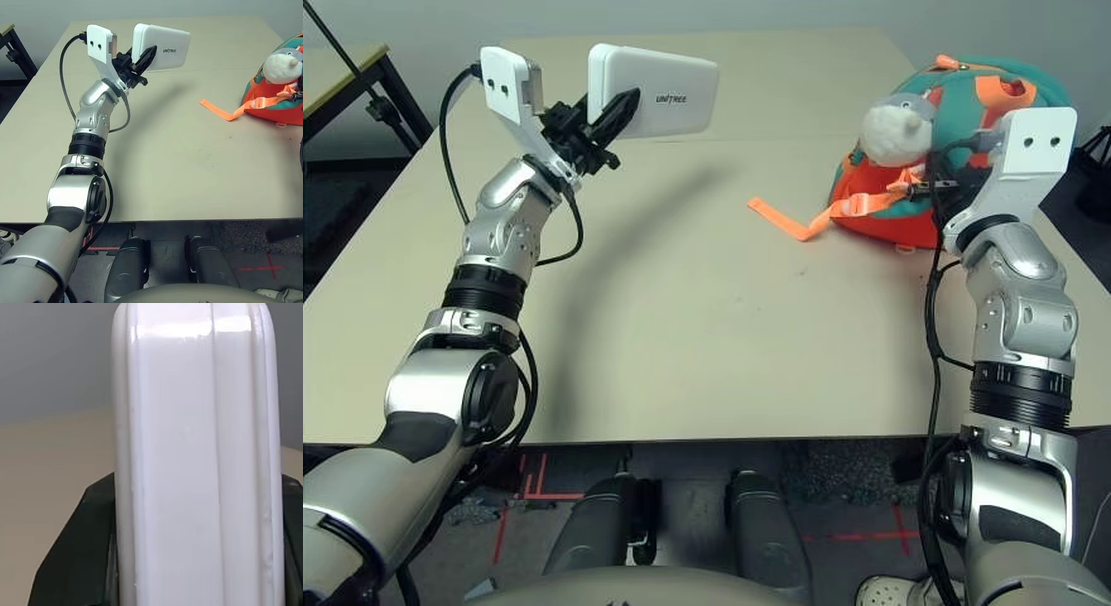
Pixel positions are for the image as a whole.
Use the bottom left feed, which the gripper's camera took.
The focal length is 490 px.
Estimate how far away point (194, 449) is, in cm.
8.4
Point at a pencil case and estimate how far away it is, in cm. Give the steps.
Position in the image: (196, 452)
Edge pixels: (116, 488), (280, 482)
Size in the image = √((280 − 116)² + (488 − 482)²) = 164 px
Real size ≈ 2.8 cm
Depth = focal length × real size ÷ size in the image = 490 × 2.8 ÷ 164 = 8.4 cm
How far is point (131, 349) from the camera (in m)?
0.09
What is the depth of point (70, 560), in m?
0.08
